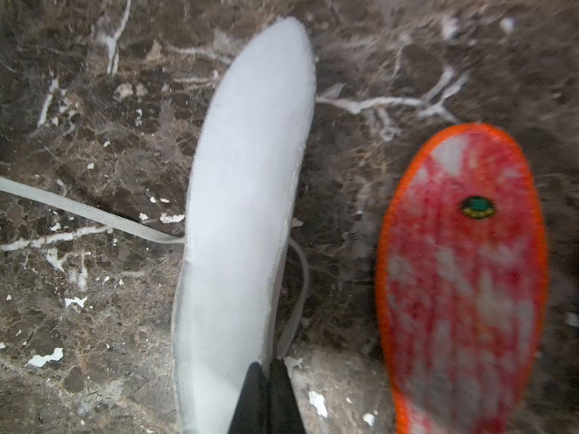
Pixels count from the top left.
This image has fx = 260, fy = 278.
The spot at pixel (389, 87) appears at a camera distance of 17 cm.
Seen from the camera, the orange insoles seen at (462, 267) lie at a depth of 14 cm.
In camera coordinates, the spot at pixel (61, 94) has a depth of 19 cm.
